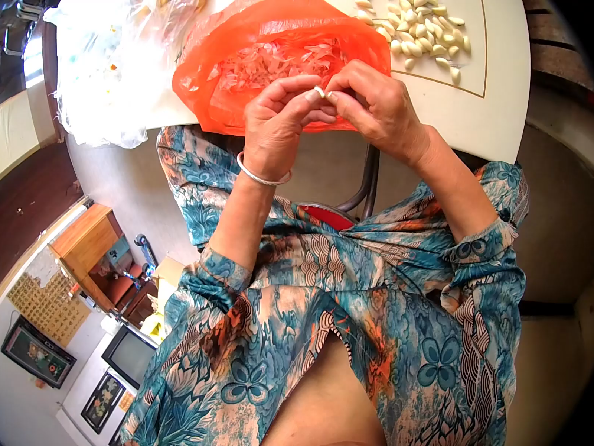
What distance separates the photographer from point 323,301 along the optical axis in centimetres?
21.1

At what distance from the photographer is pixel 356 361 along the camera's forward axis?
14.7 cm

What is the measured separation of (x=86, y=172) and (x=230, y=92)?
2.428 metres

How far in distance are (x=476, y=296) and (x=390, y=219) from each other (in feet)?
0.661

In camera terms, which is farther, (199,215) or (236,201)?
(199,215)

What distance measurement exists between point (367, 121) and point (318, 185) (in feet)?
2.291

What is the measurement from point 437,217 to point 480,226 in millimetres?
98

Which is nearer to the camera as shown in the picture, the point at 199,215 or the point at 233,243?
the point at 233,243

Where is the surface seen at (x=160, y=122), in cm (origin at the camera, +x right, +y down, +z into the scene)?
(-26.9, -20.6, 36.6)

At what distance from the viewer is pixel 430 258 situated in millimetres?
305

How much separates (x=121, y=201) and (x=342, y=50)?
2032 mm

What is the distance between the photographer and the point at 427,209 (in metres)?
0.311

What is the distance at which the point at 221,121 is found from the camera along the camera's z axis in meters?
0.299

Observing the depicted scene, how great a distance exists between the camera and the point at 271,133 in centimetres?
21.3

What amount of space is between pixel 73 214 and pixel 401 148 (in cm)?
302.4

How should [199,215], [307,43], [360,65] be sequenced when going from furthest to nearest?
[199,215] > [307,43] > [360,65]

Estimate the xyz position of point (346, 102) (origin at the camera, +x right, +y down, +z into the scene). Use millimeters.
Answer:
(50, -116, 196)

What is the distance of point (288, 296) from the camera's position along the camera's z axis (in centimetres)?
23.8

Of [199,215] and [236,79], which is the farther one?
[199,215]

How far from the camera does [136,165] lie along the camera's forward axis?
3.753ft

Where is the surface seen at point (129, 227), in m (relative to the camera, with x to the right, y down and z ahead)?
(-1.604, 0.037, 1.762)

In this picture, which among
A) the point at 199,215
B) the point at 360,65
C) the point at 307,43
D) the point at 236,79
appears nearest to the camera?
the point at 360,65

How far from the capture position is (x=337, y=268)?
311 mm
